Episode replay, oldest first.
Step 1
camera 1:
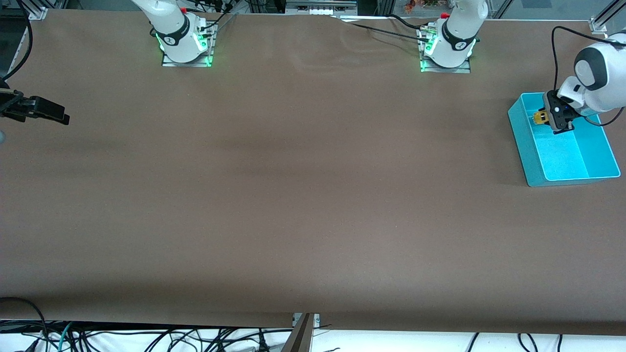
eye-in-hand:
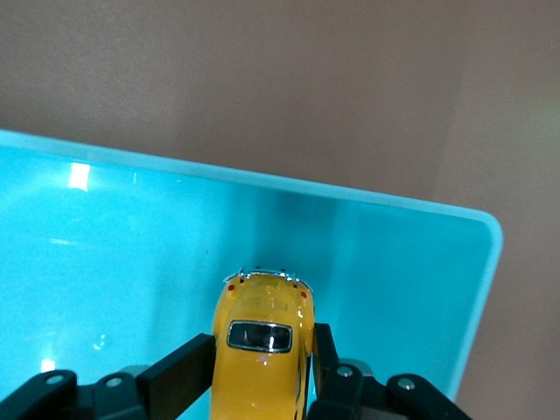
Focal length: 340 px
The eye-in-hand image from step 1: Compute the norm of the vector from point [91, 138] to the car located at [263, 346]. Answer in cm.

About 13.8 centimeters

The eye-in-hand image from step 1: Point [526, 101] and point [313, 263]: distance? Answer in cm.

About 19.5 centimeters

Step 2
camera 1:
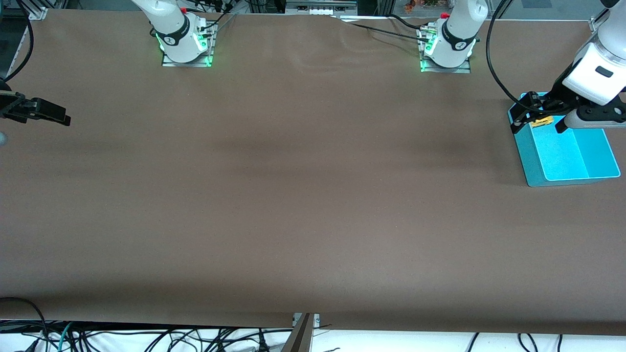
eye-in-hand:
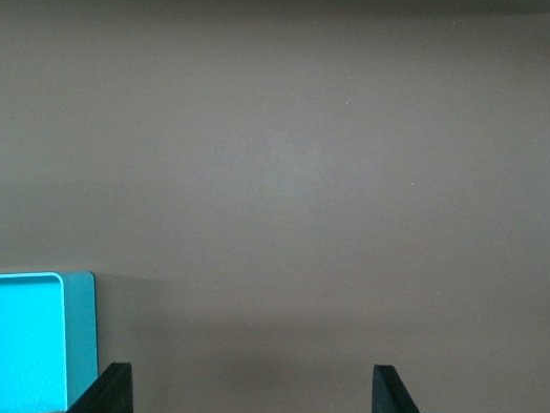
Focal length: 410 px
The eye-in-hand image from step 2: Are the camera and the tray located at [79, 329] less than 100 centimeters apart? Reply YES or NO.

YES

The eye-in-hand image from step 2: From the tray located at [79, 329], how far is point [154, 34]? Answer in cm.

About 43.4 centimeters

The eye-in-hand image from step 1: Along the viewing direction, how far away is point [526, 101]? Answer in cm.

About 24.3 centimeters

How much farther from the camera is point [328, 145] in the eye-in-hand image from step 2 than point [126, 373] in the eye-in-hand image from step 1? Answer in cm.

49.1 centimeters

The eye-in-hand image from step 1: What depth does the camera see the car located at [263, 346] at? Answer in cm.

About 12.9 centimeters

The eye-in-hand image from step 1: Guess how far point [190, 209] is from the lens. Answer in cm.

About 19.3 centimeters

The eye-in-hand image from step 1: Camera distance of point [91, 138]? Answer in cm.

About 17.7 centimeters

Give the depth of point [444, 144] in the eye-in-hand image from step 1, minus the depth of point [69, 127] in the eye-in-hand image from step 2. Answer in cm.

-37.7 centimeters

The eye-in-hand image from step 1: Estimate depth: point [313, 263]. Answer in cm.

About 21.9 centimeters

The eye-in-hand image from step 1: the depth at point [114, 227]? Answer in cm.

About 18.5 centimeters

